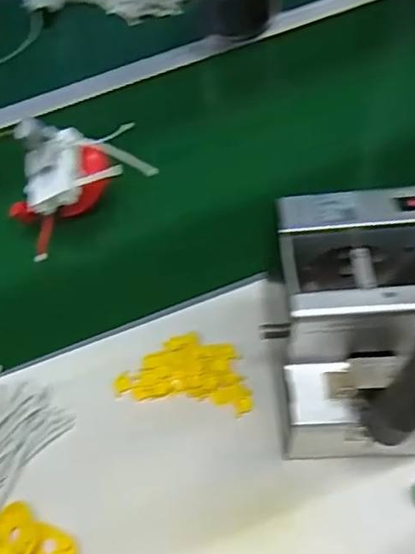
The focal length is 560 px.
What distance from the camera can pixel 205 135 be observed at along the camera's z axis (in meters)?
0.99

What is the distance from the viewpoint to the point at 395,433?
1.334 ft

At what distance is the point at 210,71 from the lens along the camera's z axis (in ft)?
3.18

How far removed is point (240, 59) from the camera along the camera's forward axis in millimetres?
978

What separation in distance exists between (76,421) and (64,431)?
0.56 inches

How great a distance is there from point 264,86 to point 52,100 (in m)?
0.35

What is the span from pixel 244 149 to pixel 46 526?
73.5 cm

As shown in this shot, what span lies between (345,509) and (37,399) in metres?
0.29

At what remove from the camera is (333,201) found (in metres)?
0.49

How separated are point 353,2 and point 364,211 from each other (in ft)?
2.08

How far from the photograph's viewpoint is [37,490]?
1.541ft

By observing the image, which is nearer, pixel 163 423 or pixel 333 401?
pixel 333 401

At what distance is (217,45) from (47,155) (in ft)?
1.30

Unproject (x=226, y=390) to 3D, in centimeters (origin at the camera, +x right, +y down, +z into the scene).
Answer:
(1.6, 11.2, 53.8)

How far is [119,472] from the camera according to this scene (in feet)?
1.56

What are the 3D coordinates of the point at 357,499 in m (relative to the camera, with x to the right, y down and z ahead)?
(0.124, 0.187, 0.467)

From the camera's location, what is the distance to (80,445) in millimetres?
482

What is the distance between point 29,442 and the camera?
1.614ft

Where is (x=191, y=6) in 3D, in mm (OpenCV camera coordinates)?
(-33, -421, 962)
